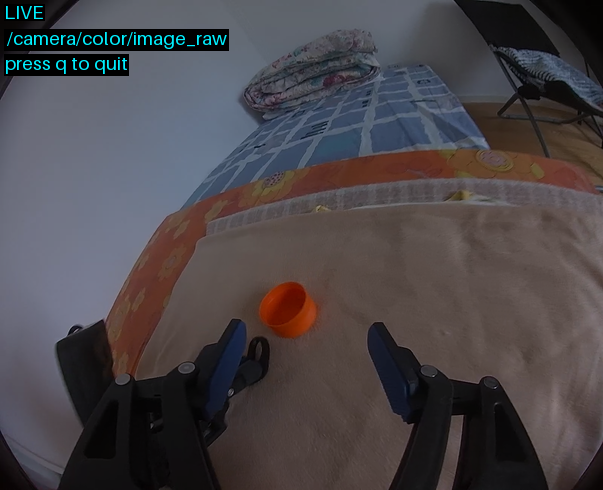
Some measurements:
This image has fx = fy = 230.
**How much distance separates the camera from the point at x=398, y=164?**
30.4 cm

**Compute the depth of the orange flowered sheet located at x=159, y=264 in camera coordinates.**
50.9 cm

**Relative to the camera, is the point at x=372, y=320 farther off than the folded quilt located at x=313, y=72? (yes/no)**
no

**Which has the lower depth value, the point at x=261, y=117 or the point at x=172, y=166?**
the point at x=172, y=166

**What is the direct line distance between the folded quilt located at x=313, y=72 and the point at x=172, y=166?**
79.1 cm

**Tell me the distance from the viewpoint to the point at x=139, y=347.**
33.5 cm

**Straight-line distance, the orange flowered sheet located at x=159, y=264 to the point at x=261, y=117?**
110.0 cm

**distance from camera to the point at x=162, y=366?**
25.1 cm

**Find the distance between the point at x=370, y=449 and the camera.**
11.2 cm

